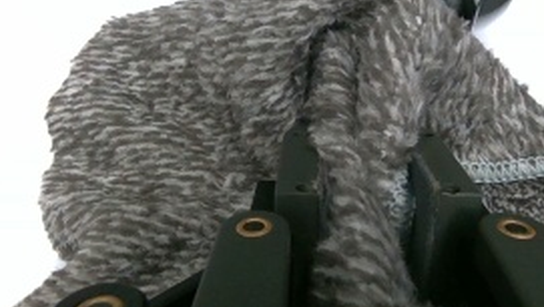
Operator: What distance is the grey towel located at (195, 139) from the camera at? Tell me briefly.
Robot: Approximately 10.2 centimetres.
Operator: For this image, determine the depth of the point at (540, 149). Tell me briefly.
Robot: Roughly 8.4 centimetres from the viewpoint.
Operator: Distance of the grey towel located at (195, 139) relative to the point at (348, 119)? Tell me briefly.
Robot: Just about 3.6 centimetres.
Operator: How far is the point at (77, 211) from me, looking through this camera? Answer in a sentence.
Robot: That's 10.2 centimetres.
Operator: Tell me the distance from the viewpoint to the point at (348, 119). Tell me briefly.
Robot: Approximately 8.6 centimetres.
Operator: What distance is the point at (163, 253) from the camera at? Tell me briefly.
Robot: Looks like 9.3 centimetres.
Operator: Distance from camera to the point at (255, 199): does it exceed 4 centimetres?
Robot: Yes.
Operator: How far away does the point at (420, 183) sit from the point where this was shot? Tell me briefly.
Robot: Around 7.7 centimetres.
